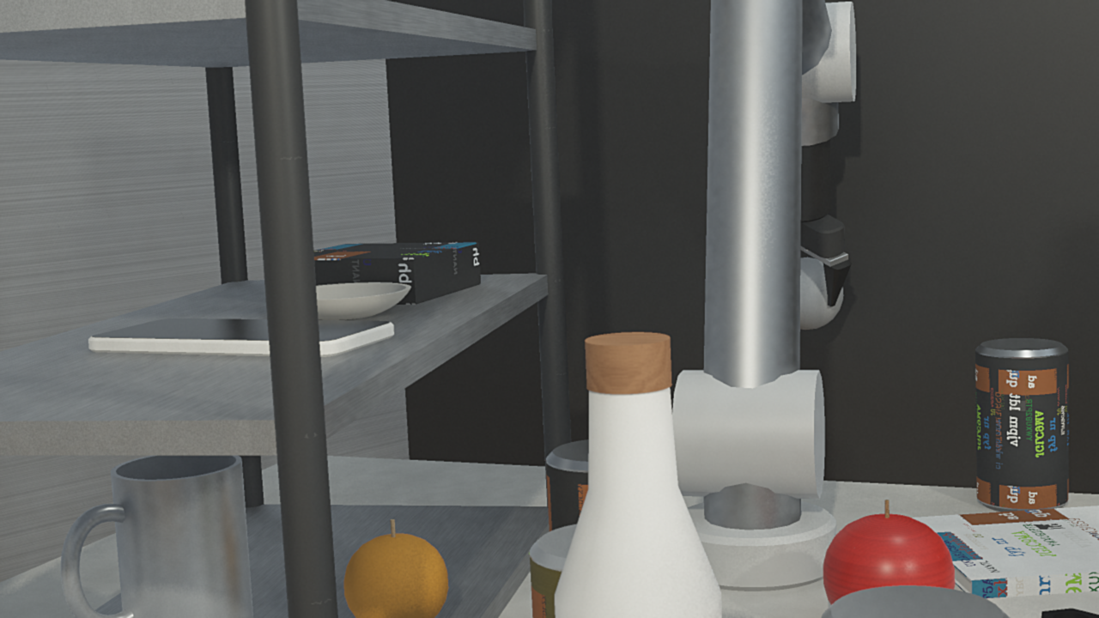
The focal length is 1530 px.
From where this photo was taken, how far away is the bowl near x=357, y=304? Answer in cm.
~90.4 centimeters
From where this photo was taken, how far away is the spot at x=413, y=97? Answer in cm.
~160.8 centimeters
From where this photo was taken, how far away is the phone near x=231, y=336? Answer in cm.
~81.3 centimeters
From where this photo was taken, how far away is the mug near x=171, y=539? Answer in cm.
~83.9 centimeters
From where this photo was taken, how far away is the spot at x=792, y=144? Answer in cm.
~102.9 centimeters
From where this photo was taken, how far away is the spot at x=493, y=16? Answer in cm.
~156.2 centimeters
